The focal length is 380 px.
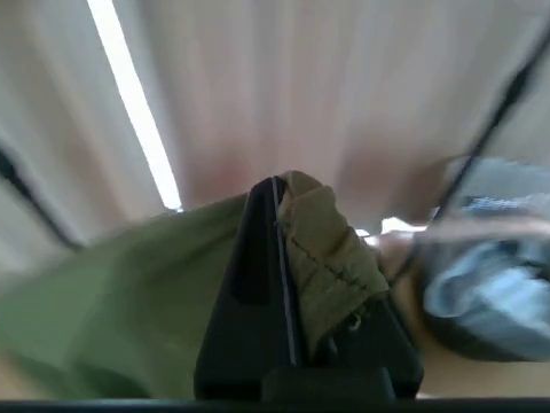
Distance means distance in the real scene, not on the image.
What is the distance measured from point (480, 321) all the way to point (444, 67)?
600 mm

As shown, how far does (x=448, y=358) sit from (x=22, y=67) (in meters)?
1.217

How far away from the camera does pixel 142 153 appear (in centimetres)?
70.9

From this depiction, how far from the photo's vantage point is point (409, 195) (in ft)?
3.826

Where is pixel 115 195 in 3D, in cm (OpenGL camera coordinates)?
(-38.1, 2.6, -86.4)

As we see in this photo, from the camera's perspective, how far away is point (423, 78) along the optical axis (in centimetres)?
78.4

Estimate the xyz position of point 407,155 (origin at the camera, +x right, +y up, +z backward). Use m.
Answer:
(0.342, 0.134, -0.995)

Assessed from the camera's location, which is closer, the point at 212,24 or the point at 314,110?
the point at 212,24

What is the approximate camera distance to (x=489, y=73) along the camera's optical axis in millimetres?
819

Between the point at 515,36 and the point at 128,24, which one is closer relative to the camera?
the point at 128,24

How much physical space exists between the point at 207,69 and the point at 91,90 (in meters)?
0.194

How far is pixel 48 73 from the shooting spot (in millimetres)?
586

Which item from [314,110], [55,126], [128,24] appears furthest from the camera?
[314,110]

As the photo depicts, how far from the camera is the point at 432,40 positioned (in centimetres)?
70.8

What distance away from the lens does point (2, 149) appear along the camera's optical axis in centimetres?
42.0

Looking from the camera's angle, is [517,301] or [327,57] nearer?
[327,57]

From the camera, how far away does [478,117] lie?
0.934 m

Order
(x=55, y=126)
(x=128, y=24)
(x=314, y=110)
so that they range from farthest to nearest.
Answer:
(x=314, y=110)
(x=55, y=126)
(x=128, y=24)

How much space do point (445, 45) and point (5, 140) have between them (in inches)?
31.58

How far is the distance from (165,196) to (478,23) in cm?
70.9

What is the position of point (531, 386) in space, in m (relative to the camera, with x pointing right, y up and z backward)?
(0.694, -0.489, -1.045)

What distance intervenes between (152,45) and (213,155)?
0.303 m

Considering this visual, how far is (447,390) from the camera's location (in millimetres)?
1036
